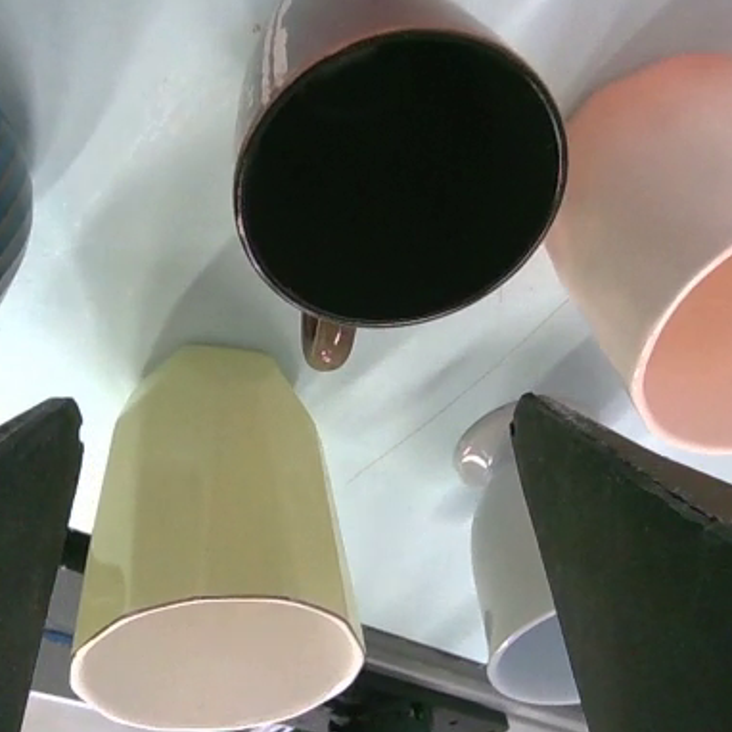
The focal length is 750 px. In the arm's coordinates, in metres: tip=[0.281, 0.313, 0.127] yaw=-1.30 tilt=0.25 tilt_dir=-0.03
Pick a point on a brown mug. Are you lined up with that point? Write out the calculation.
Brown mug: pixel (399, 175)
Going straight down, the gripper lands at: (271, 166)
Offset right in the image ≈ 0.034 m
Offset up in the image ≈ 0.012 m
Image right, in the arm's axes = (cos(yaw), sin(yaw)) = (cos(-1.30), sin(-1.30)) = (0.267, -0.964)
Image up, in the arm's axes = (-sin(yaw), cos(yaw)) = (0.964, 0.267)
Move = offset right × image right + offset up × image up = 0.034 × (0.267, -0.964) + 0.012 × (0.964, 0.267) = (0.021, -0.030) m
Target = tip + move = (0.281, 0.313) + (0.021, -0.030) = (0.302, 0.283) m
Length of the move = √(0.021² + (-0.030)²) = 0.037 m
Lined up (within 0.02 m)? 0.037 ≥ 0.02, so no
